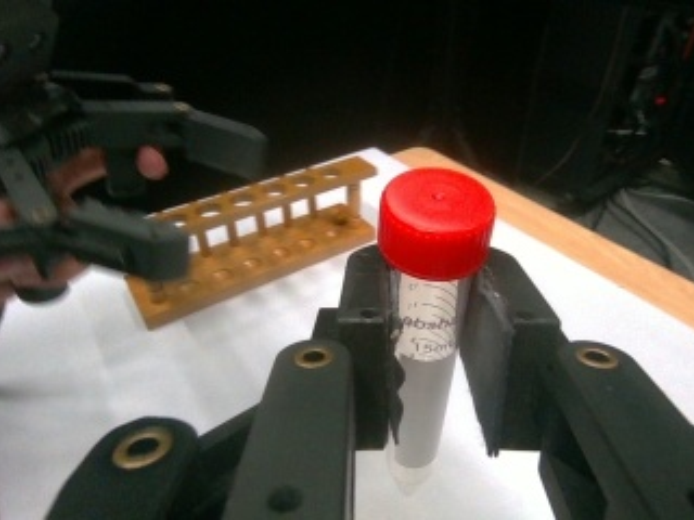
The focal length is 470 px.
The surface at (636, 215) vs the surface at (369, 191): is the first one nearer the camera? no
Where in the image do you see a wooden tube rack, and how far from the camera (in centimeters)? (259, 232), 49.4 centimetres
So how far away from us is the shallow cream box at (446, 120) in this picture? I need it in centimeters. I can't see the shallow cream box here.
